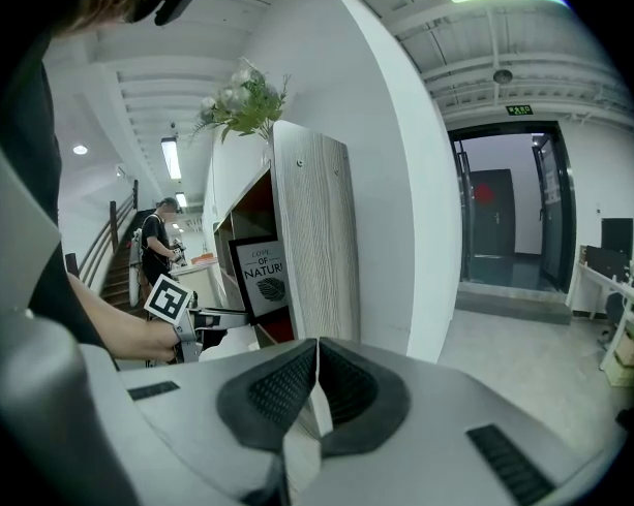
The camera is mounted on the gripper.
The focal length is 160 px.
the surface at (272, 244) z-depth: 16.5 inches
camera range to the surface at (349, 320): 9.7 inches
dist the surface at (296, 234) to the surface at (225, 217): 14.2 inches
extra camera distance the surface at (252, 158) compared to the surface at (284, 247): 15.2 inches
the surface at (225, 217) minus the surface at (182, 318) depth: 8.8 inches
the surface at (296, 234) distance from lens: 6.9 inches
